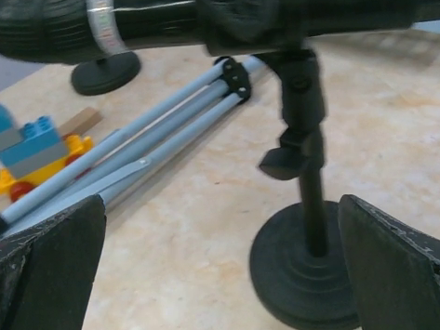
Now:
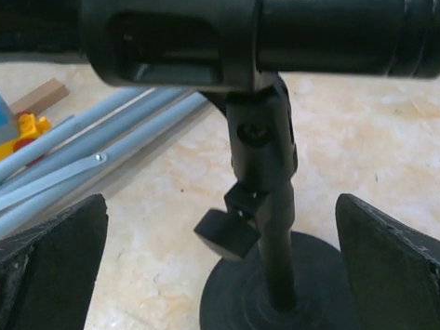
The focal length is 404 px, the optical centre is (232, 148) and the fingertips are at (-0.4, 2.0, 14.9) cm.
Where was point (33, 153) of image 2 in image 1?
[82, 166]
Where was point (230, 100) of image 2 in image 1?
[284, 60]
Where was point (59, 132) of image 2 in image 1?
[107, 144]
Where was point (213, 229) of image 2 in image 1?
[276, 159]
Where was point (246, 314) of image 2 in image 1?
[289, 263]
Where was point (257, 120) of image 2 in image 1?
[301, 73]
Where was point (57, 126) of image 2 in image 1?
[105, 139]
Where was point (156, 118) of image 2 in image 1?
[186, 128]
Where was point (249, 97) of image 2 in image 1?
[297, 55]
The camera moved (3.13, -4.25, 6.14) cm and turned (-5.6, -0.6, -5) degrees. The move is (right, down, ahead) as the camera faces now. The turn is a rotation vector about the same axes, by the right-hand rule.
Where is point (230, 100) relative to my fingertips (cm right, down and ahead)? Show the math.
In image 1: (284, 60)
Lens distortion: small
Corrected for the turn = (284, 60) rotated by (5.6, 0.6, 5) degrees = (299, 23)
Parallax in y = 23 − 100 = -77 px
Pixels from centre = 23 − 148 = -125 px
Depth = (focal length × move down − pixels from centre × move ahead) / parallax = (404 × (-4.25) − (-125) × 6.14) / (-77) = (-1717 − (-767.5)) / (-77) = -949.5 / (-77) = 12.3 cm
Right of the camera = (x − centre x) × depth / focal length = (230 − 232) × 12.3 / 404 = -0.1 cm
Down from the camera = (y − centre y) × depth / focal length = (100 − 148) × 12.3 / 404 = -1.5 cm
From the fingertips = (right, down, depth) − fingertips = (-0.1, -1.5, 12.3) − (-0.4, 2.0, 14.9) = (0.3, -3.5, -2.6) cm
Is that point where the fingertips would close? no
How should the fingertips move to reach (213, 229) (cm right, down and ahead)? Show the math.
In image 1: (276, 159)
Lens distortion: small
Corrected for the turn = (276, 159) rotated by (5.6, 0.6, 5) degrees = (281, 123)
Parallax in y = 123 − 229 = -106 px
Pixels from centre = 123 − 148 = -25 px
Depth = (focal length × move down − pixels from centre × move ahead) / parallax = (404 × (-4.25) − (-25) × 6.14) / (-106) = (-1717 − (-153.5)) / (-106) = -1563.5 / (-106) = 14.8 cm
Right of the camera = (x − centre x) × depth / focal length = (213 − 232) × 14.8 / 404 = -0.7 cm
Down from the camera = (y − centre y) × depth / focal length = (229 − 148) × 14.8 / 404 = 3.0 cm
From the fingertips = (right, down, depth) − fingertips = (-0.7, 3.0, 14.8) − (-0.4, 2.0, 14.9) = (-0.3, 1.0, -0.1) cm
Is that point where the fingertips would close? yes
